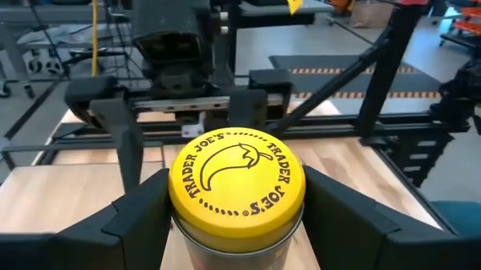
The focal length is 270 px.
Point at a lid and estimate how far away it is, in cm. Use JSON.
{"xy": [238, 175], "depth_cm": 9.2}
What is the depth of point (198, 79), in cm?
22.1
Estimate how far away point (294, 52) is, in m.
3.219
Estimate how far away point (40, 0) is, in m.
2.224
